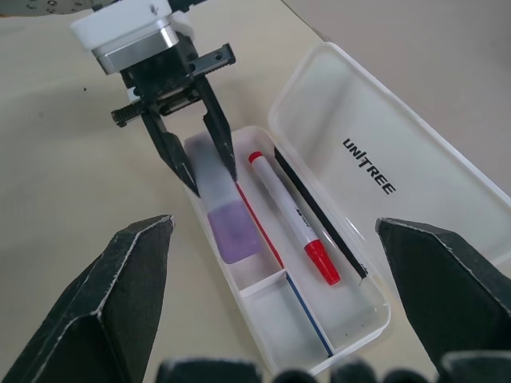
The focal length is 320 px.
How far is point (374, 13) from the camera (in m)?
0.413
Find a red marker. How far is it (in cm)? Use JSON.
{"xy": [311, 243], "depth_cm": 22.5}
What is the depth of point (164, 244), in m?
0.092
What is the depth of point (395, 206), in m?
0.203
